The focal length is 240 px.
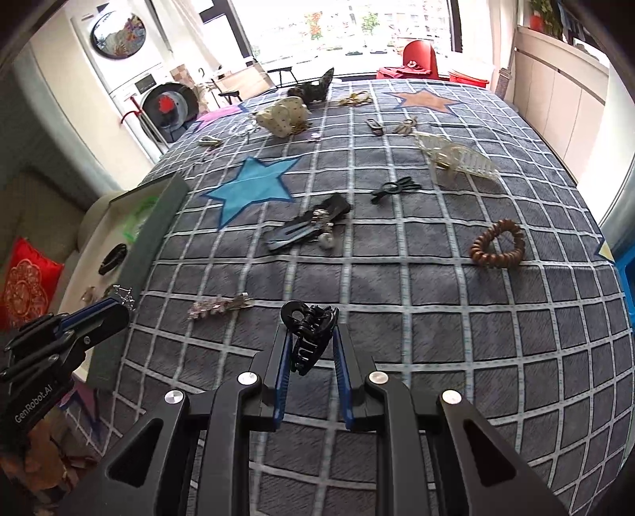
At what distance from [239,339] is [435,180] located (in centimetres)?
22.8

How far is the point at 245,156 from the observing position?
1.015 feet

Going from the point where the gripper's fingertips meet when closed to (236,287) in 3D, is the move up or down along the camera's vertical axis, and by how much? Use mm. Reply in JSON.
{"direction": "up", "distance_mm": 24}

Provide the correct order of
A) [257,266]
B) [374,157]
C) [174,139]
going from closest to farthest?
[257,266]
[374,157]
[174,139]

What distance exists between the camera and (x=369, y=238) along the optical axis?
189mm

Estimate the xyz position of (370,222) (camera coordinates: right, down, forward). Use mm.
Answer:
(50, -41, 197)

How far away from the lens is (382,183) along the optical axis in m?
0.219

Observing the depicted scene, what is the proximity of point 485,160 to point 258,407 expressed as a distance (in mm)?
272

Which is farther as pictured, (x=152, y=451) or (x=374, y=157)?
(x=374, y=157)

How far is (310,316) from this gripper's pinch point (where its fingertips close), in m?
0.020

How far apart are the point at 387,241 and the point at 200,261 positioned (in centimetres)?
17.2

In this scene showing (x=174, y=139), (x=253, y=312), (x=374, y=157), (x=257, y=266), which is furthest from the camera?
(x=174, y=139)

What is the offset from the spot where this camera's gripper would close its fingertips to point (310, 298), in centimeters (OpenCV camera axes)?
(-0.2, -1.7, 4.4)

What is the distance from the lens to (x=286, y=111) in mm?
291

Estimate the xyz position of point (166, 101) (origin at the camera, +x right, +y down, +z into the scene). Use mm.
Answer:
(-1011, -1192, 1176)

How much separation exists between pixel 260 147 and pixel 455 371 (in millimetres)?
351

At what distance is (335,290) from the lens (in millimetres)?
172

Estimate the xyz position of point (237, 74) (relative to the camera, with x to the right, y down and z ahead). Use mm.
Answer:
(-513, -1383, 1243)

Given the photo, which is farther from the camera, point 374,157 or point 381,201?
point 374,157

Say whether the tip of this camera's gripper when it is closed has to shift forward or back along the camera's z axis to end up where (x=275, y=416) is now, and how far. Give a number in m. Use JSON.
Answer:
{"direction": "back", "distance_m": 0.063}

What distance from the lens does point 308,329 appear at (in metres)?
0.111

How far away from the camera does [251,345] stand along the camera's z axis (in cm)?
16.5

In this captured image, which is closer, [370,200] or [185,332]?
[185,332]

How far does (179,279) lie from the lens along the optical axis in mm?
217

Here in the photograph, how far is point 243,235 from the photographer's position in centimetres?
22.5

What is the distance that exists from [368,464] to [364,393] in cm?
8.0

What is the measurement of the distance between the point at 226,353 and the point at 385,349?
11.2cm
